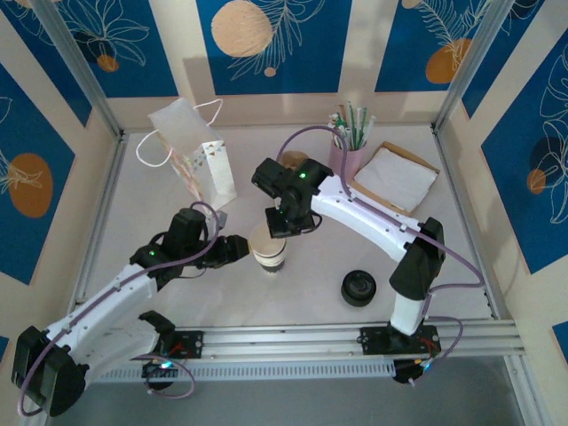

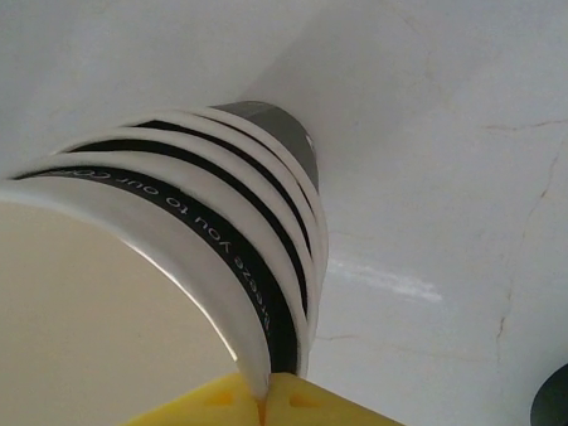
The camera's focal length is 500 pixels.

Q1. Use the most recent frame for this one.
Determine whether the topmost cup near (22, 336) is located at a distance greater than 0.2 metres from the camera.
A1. Nope

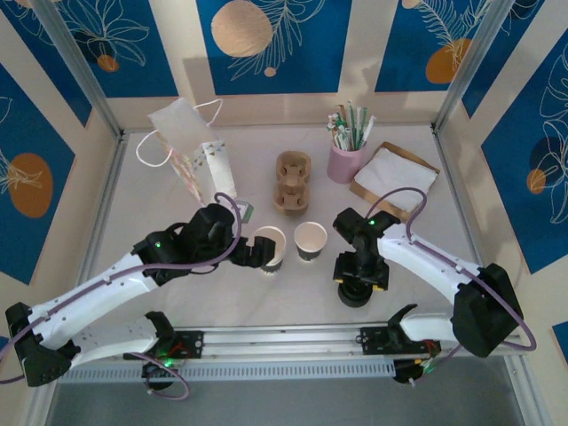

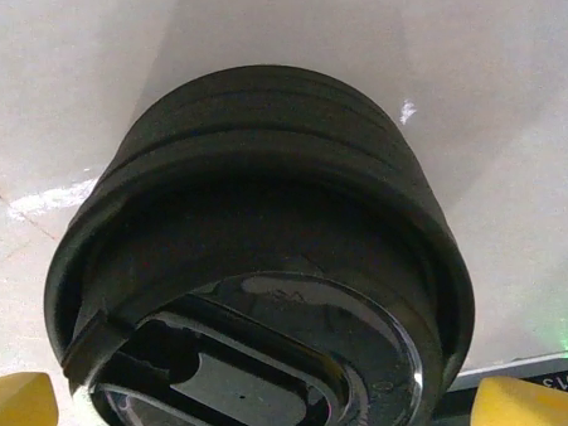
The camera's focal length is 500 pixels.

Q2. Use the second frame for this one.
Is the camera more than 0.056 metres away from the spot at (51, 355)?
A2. Yep

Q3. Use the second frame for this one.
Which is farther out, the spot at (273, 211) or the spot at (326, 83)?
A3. Comparing how far the spot at (273, 211) and the spot at (326, 83) are from the camera, the farther is the spot at (326, 83).

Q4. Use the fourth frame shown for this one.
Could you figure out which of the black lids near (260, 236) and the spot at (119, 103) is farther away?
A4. As for the black lids near (260, 236) and the spot at (119, 103), the farther away is the spot at (119, 103).

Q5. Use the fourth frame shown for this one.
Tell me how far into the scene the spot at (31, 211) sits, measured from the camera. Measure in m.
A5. The spot at (31, 211) has a depth from the camera of 0.136 metres.

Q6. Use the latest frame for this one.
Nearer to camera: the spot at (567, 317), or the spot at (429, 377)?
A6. When the spot at (567, 317) and the spot at (429, 377) are compared by distance to the camera, the closer is the spot at (429, 377).

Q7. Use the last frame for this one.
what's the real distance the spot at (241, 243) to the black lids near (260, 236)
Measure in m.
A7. Going straight from the spot at (241, 243) to the black lids near (260, 236) covers 0.004 metres.

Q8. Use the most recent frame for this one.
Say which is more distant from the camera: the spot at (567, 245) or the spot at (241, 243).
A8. Depth comparison of the spot at (567, 245) and the spot at (241, 243): the farther is the spot at (567, 245).

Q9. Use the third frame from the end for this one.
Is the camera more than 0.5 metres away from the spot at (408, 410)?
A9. Nope

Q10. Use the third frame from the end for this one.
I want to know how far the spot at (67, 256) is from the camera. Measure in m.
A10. The range from the camera to the spot at (67, 256) is 0.130 metres.

